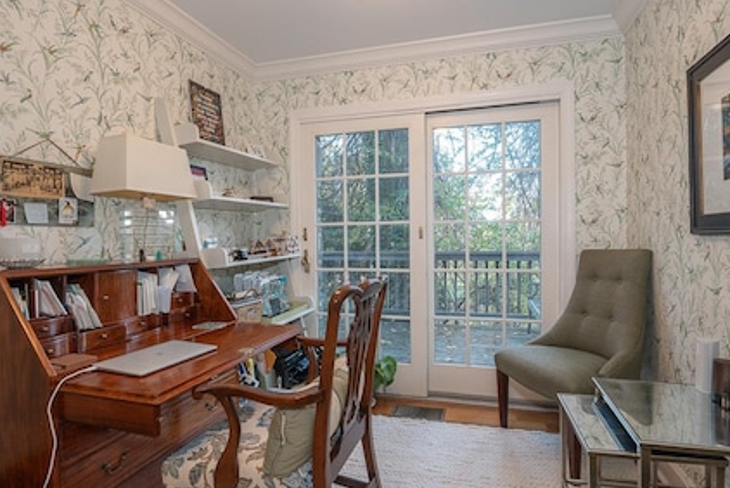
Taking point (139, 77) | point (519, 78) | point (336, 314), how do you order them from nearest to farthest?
point (336, 314)
point (139, 77)
point (519, 78)

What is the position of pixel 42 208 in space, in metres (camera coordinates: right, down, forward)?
(-1.32, -0.15, 1.73)

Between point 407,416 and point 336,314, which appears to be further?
point 407,416

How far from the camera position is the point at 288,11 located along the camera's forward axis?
2.33 metres

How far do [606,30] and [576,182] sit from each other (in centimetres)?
93

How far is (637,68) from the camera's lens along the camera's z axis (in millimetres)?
2187

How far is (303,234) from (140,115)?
1.31 m

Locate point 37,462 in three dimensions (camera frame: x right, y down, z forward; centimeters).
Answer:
(-97, 65, 124)

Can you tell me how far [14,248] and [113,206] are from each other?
64 centimetres

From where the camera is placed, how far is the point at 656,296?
2.00m

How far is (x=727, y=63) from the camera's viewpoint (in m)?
1.32

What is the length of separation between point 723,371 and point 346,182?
2.38 m

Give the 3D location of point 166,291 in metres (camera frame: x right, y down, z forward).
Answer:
(-0.92, 0.23, 1.93)

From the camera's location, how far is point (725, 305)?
4.52ft

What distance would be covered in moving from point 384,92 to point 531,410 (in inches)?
94.9

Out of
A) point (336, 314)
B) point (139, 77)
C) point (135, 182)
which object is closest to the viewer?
point (336, 314)

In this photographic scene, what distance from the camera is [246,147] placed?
3034 mm

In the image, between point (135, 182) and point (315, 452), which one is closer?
point (315, 452)

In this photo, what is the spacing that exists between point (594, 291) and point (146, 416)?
228 centimetres

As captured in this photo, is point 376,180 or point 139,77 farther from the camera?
point 376,180

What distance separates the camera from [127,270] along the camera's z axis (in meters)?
1.77

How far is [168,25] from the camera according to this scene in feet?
7.71

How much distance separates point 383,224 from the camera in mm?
2941
